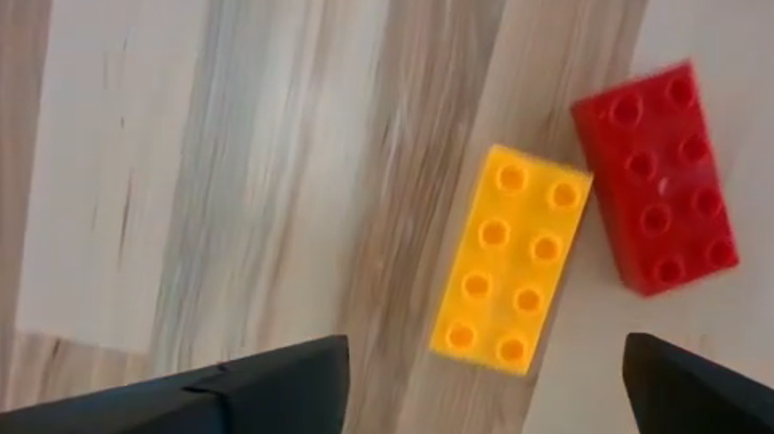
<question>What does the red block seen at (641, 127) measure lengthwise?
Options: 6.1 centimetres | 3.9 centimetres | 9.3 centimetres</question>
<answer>6.1 centimetres</answer>
